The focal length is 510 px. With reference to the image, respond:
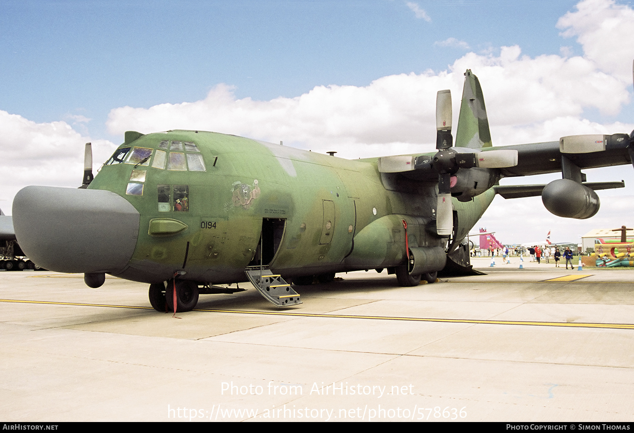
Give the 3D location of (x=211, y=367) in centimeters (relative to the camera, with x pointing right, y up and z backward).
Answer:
(-127, -182, -614)

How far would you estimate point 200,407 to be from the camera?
455 cm

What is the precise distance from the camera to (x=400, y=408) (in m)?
4.41

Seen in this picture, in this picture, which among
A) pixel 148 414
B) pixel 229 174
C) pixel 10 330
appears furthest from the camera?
pixel 229 174

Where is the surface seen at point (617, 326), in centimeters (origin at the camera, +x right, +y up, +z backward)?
(495, -181, -843)

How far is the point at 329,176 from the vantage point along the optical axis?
14.8 meters

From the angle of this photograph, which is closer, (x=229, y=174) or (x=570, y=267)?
(x=229, y=174)

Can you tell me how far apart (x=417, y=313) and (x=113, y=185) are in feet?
22.4

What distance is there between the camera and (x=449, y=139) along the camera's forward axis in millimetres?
16594

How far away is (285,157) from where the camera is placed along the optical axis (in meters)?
13.6

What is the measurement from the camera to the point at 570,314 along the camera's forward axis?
9.92 m

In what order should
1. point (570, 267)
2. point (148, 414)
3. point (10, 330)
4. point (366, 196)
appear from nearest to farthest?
1. point (148, 414)
2. point (10, 330)
3. point (366, 196)
4. point (570, 267)

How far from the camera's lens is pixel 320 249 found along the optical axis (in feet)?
45.7

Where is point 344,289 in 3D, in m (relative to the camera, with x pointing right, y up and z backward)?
(0.94, -2.47, -17.38)

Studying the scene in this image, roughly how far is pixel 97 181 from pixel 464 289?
10.7 meters

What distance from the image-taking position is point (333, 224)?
1416 centimetres

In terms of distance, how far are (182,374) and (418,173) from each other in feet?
42.4

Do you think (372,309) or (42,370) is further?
(372,309)

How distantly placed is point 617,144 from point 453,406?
12878 millimetres

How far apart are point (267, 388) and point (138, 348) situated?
3143mm

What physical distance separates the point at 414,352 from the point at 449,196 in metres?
10.4

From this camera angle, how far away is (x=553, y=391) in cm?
481

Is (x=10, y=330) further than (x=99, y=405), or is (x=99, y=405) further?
(x=10, y=330)
